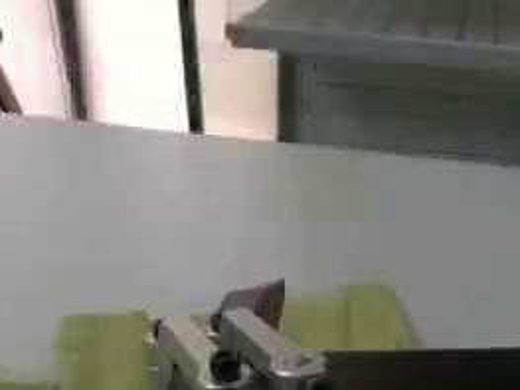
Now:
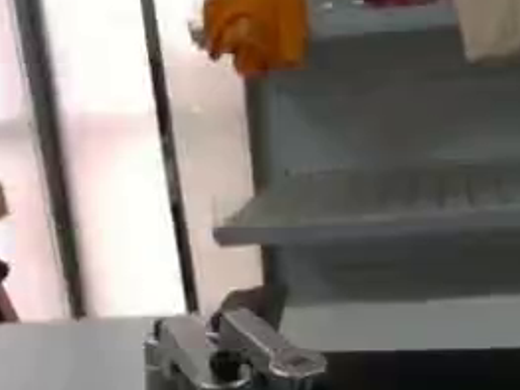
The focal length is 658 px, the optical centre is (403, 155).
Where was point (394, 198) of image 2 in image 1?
[441, 22]
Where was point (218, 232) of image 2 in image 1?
[231, 30]
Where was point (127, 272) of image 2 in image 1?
[127, 59]
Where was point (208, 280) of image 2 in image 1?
[215, 83]
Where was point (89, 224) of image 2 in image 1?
out of view
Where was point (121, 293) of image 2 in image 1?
[118, 83]
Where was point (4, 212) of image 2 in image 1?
out of view
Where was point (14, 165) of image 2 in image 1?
out of view
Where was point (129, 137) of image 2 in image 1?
out of view
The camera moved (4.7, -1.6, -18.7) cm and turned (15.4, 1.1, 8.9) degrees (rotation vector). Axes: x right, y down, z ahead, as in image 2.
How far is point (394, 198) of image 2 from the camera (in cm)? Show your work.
Same point in image 1: (441, 22)
Lens distortion: small
Corrected for the turn = (441, 22) rotated by (-15.4, -1.1, -8.9) degrees = (421, 197)
Disparity in x = 421 - 394 = 27 px
Pixels from centre = 421 - 403 = 18 px
Depth = (focal length * move right - pixels from centre * move ahead) / disparity = (658 * 4.7 - 18 * (-18.7)) / 27 = (3092.6 - (-336.6)) / 27 = 3429.2 / 27 = 127.0 cm
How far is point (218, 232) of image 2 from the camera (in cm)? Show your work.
Same point in image 1: (231, 30)
Lens distortion: small
Corrected for the turn = (231, 30) rotated by (-15.4, -1.1, -8.9) degrees = (216, 237)
Disparity in y = 237 - 232 = 5 px, too small to triangulate
Depth: about 122.0 cm
